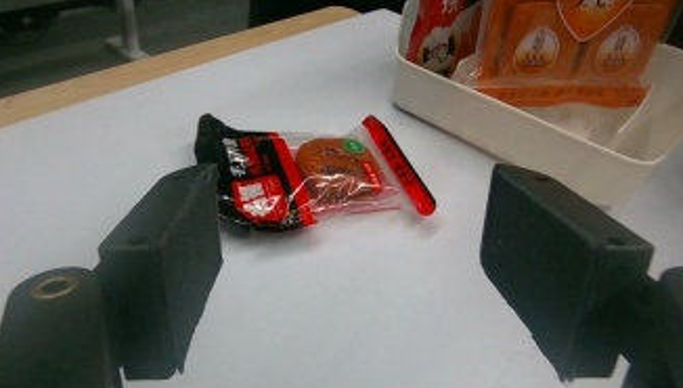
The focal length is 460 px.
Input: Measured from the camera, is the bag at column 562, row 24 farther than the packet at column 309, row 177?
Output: Yes
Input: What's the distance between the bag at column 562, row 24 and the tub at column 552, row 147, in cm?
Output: 9.7
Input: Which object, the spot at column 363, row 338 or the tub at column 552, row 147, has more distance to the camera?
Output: tub at column 552, row 147
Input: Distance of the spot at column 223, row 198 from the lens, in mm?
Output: 290
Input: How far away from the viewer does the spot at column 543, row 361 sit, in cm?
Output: 24.8
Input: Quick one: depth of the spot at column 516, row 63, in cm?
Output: 37.1
